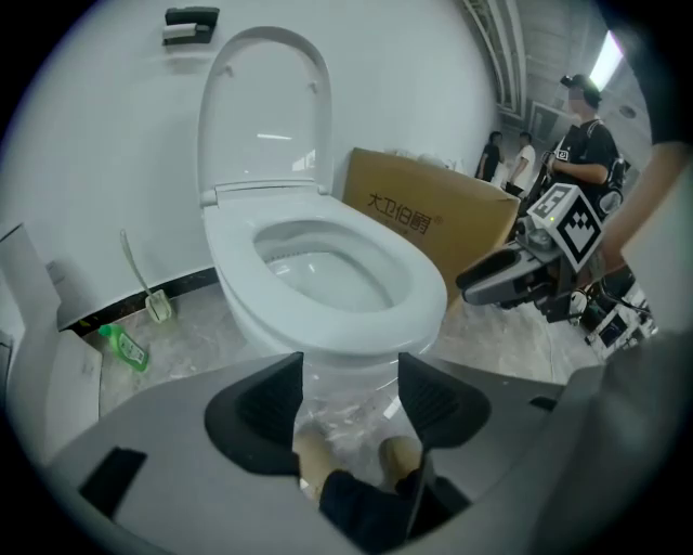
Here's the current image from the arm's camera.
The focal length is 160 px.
Input: Which one is less deep in the scene, the spot at <353, 157> or the spot at <495, 241>?
Output: the spot at <495, 241>
Input: Find out if the spot at <357, 206> is farther than 20 inches from the camera
Output: yes
Input: What's nearer the camera in this picture, the spot at <321, 222> or the spot at <370, 356>?
Output: the spot at <370, 356>
Input: Less than 70 inches between the lens and the spot at <352, 199>?
Output: yes
Input: I'm checking: the spot at <444, 297> further than 4 inches from the camera?
Output: yes
Input: In three-dimensional space, how far apart are the spot at <370, 356> and the spot at <444, 297>? (in inches)
Output: roughly 6.1 inches
